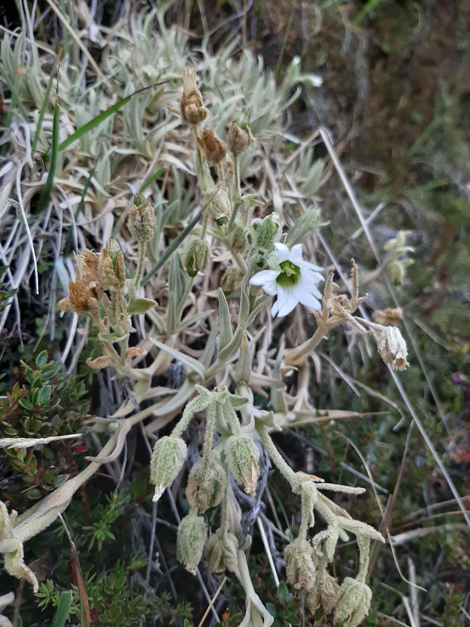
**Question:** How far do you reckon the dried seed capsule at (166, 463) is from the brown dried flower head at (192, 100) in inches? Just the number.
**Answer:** 3.6

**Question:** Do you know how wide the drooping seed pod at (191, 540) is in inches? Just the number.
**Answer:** 0.3

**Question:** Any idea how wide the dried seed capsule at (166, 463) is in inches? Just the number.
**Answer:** 0.3

